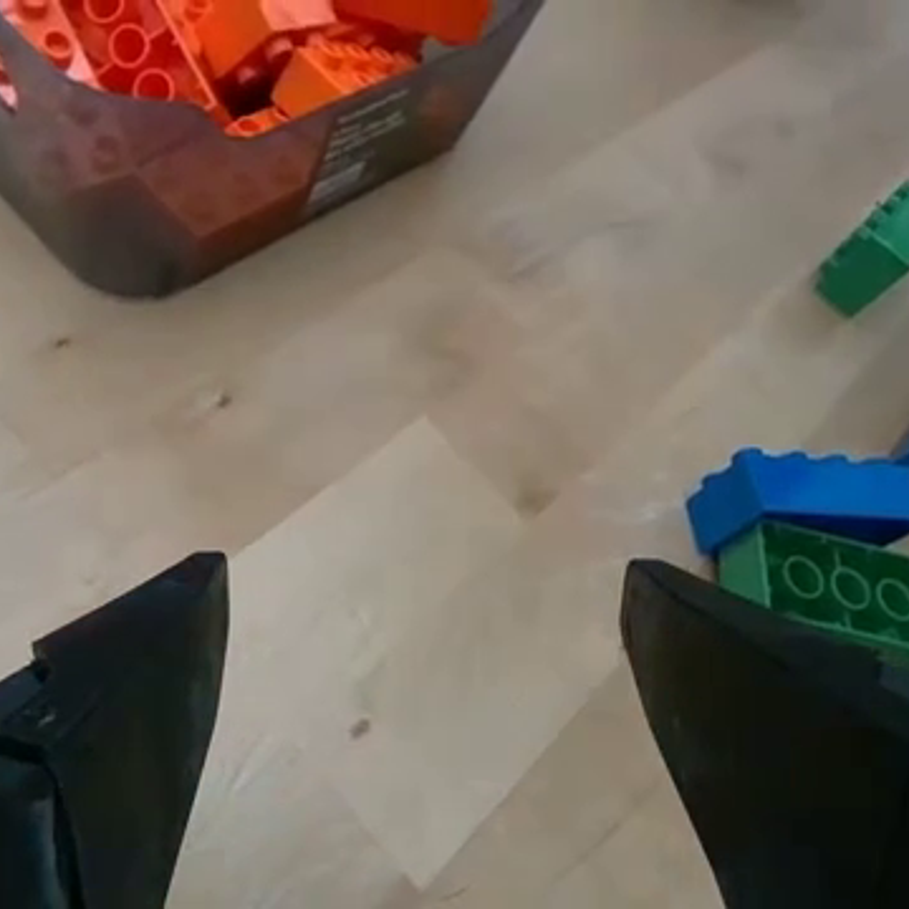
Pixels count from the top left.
Whether the blue block @ (859, 501) is to the gripper's right. True or false? Answer: True.
Side offset from my fingertips to the green block @ (854, 589) (meters)? Answer: Right by 0.146 meters.
How much does the wrist need to advance for the fingertips to be even with the green block @ (854, 589) (meters)? Answer: 0.128 meters.
